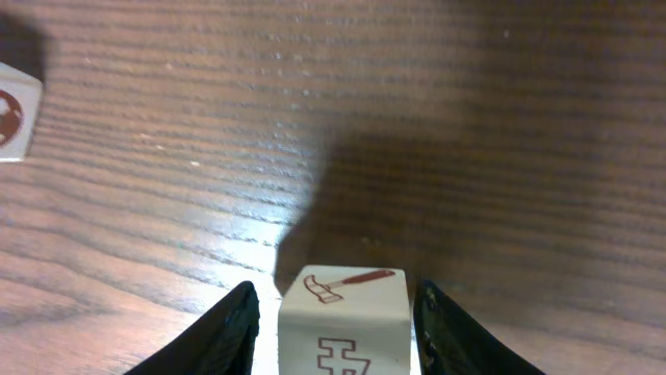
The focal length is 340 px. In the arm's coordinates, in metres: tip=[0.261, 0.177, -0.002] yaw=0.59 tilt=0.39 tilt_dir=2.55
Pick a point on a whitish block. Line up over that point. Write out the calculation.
Whitish block: pixel (343, 323)
Spot straight below the gripper: (329, 310)
Offset right in the picture ≈ 0.006 m
Offset up in the picture ≈ 0.004 m
Picture right, in the arm's axes = (cos(yaw), sin(yaw)) = (cos(0.59), sin(0.59)) = (0.831, 0.556)
Picture up, in the arm's axes = (-sin(yaw), cos(yaw)) = (-0.556, 0.831)
Move = offset right * picture right + offset up * picture up = 0.006 * (0.831, 0.556) + 0.004 * (-0.556, 0.831) = (0.003, 0.007) m
Target = tip + move = (0.261, 0.177) + (0.003, 0.007) = (0.264, 0.184) m
Distance to move = sqrt(0.003^2 + 0.007^2) = 0.008 m
Lined up already (within 0.02 m)? 0.008 < 0.02, so yes
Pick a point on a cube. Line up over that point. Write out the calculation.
Cube: pixel (16, 119)
Spot straight below the gripper: (329, 310)
Offset right in the picture ≈ -0.106 m
Offset up in the picture ≈ 0.054 m
Picture right, in the arm's axes = (cos(yaw), sin(yaw)) = (cos(0.59), sin(0.59)) = (0.831, 0.556)
Picture up, in the arm's axes = (-sin(yaw), cos(yaw)) = (-0.556, 0.831)
Move = offset right * picture right + offset up * picture up = -0.106 * (0.831, 0.556) + 0.054 * (-0.556, 0.831) = (-0.118, -0.014) m
Target = tip + move = (0.261, 0.177) + (-0.118, -0.014) = (0.143, 0.163) m
Distance to move = sqrt((-0.118)^2 + (-0.014)^2) = 0.119 m
Lined up already (within 0.02 m)? 0.119 >= 0.02, so no
